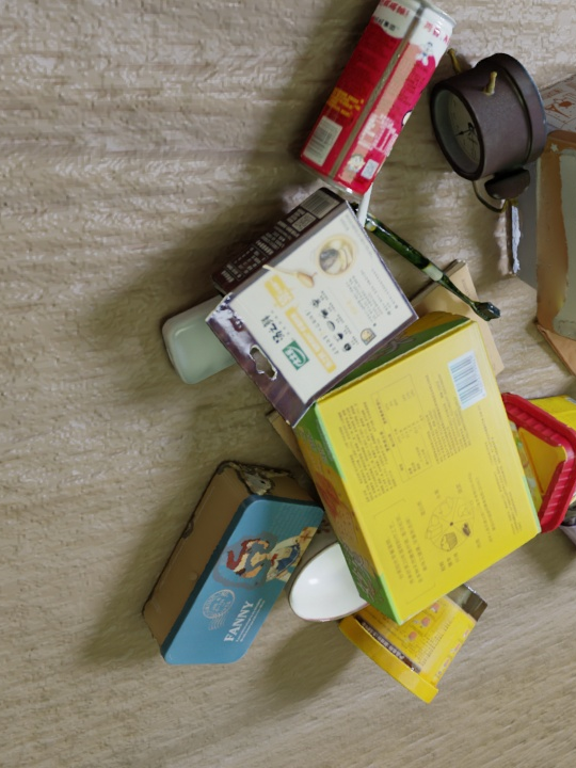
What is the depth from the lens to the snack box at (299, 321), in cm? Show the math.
Edge pixels: (235, 360), (375, 245)
True size across the line of sight ~ 12.8 cm
Size in pixels = sqrt((375 - 235)**2 + (360 - 245)**2) = 181 px
Focal length ~ 980 px
Depth = focal length * true size / size in pixels = 980 * 12.8 / 181 = 69.3 cm
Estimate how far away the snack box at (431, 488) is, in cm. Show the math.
Edge pixels: (381, 351), (475, 577)
True size across the line of sight ~ 20.1 cm
Size in pixels = sqrt((475 - 381)**2 + (577 - 351)**2) = 245 px
Depth = focal length * true size / size in pixels = 980 * 20.1 / 245 = 80.4 cm
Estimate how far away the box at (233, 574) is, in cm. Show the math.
Edge pixels: (283, 469), (171, 664)
True size across the line of sight ~ 18.8 cm
Size in pixels = sqrt((283 - 171)**2 + (664 - 469)**2) = 225 px
Depth = focal length * true size / size in pixels = 980 * 18.8 / 225 = 81.9 cm
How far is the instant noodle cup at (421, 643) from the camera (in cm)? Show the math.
Edge pixels: (340, 619), (435, 695)
True size across the line of sight ~ 12.2 cm
Size in pixels = sqrt((435 - 340)**2 + (695 - 619)**2) = 122 px
Depth = focal length * true size / size in pixels = 980 * 12.2 / 122 = 98.0 cm
